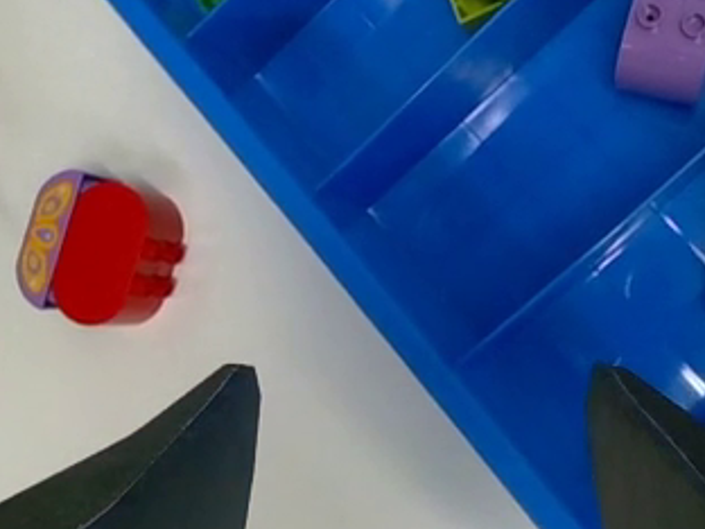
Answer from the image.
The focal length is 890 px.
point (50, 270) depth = 16 inches
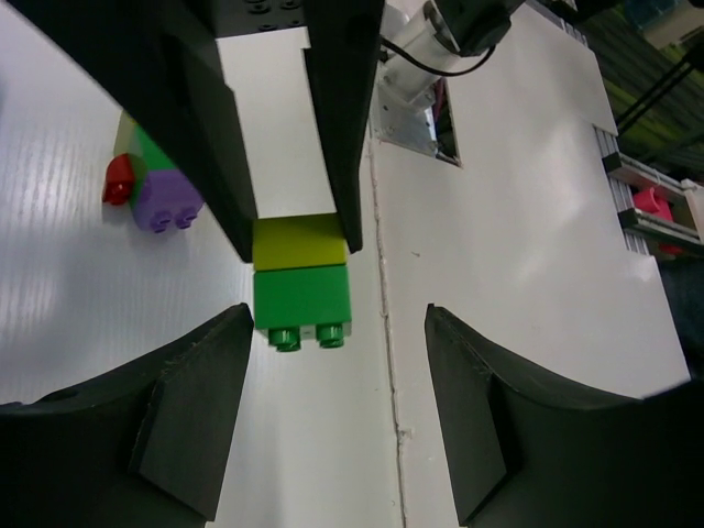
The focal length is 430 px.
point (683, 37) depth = 155 inches
